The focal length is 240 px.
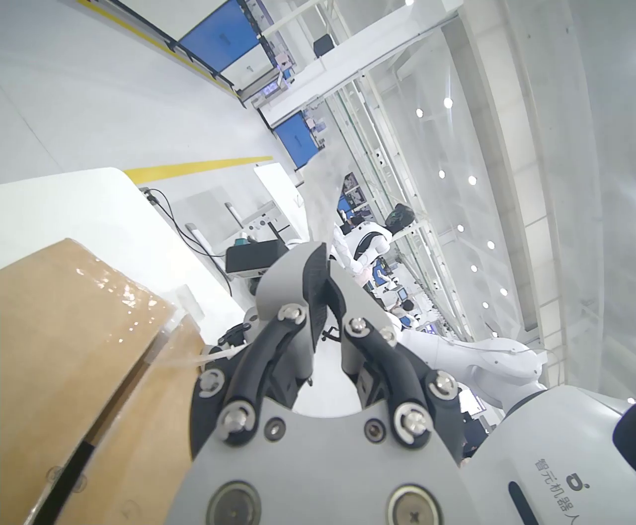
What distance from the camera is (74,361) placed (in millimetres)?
157

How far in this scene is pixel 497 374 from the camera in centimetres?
45.3

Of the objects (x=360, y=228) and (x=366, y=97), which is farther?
(x=366, y=97)

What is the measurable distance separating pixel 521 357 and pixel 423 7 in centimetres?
570.3

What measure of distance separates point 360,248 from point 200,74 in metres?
3.728

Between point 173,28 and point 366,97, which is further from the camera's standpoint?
point 366,97

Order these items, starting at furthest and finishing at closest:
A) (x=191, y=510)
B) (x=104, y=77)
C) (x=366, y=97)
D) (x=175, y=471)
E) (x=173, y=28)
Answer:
1. (x=366, y=97)
2. (x=173, y=28)
3. (x=104, y=77)
4. (x=175, y=471)
5. (x=191, y=510)

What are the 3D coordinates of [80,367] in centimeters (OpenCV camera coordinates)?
(-17.5, 7.5, 15.8)

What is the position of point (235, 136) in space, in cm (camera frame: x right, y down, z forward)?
(-135.3, -190.0, 350.9)

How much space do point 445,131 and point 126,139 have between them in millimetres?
5726

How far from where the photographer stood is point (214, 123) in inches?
118.47

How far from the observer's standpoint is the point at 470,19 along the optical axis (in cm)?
316.9

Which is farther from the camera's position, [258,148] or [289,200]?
[258,148]

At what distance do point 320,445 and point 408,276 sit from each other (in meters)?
6.414

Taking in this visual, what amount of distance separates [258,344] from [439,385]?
2.30 inches

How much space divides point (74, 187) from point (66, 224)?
0.271 ft

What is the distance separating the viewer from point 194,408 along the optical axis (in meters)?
0.065

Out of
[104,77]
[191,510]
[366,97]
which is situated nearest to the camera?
[191,510]

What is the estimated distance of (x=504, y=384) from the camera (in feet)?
1.472

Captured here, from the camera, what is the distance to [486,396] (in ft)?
1.593

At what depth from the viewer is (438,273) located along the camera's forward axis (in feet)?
20.481

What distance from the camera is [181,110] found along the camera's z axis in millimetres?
2350

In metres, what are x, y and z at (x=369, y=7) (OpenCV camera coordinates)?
(0.853, -4.977, 4.291)
